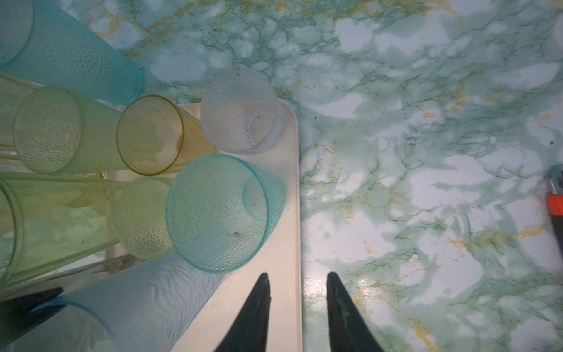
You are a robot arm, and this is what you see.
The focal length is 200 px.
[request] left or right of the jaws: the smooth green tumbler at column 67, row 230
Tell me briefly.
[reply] Easy: left.
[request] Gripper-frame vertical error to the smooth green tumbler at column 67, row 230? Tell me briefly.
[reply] The gripper should go 26 millimeters down.
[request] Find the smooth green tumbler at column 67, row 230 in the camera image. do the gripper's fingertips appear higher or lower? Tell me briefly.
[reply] The gripper's fingertips are lower in the camera image.
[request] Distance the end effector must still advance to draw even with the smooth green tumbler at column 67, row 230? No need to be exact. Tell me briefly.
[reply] Roughly 64 millimeters.
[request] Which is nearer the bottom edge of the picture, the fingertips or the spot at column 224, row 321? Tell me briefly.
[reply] The spot at column 224, row 321 is closer to the bottom edge than the fingertips.
